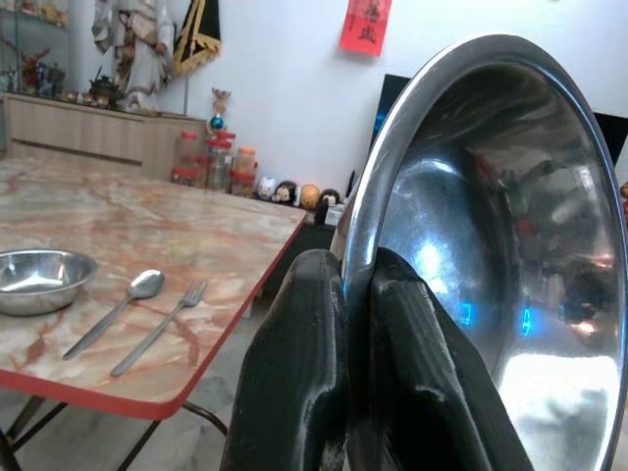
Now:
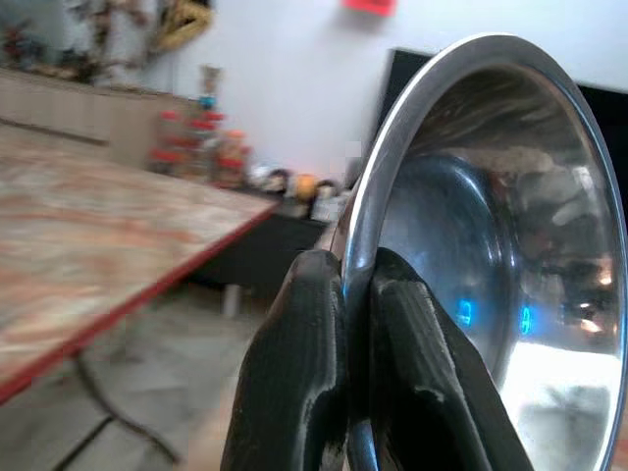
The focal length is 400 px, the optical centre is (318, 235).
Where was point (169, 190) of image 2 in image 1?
[226, 206]
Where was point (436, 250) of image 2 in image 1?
moved
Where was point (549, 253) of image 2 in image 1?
moved
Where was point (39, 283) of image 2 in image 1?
[207, 277]
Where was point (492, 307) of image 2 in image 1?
moved
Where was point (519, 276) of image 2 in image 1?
moved
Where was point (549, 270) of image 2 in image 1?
moved
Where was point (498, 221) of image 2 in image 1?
moved
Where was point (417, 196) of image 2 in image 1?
moved
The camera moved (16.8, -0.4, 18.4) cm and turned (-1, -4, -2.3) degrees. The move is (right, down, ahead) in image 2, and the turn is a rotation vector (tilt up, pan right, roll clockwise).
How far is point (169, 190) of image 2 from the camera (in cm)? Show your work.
Same point in image 1: (226, 206)
Lens distortion: small
Corrected for the turn = (226, 206) rotated by (1, 4, 2.3) degrees = (256, 196)
Parallax in x = 256 − 169 = 87 px
Pixels from centre = 256 − 318 = -62 px
Depth = (focal length × move right − pixels from centre × move ahead) ÷ parallax = (400 × 16.8 − (-62) × 18.4) ÷ 87 = (6720 − (-1140.8)) ÷ 87 = 7860.8 ÷ 87 = 90.4 cm
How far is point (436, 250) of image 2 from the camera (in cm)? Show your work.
Same point in image 1: it moved, so can't triangulate
Depth by eye ≈ 16.2 cm
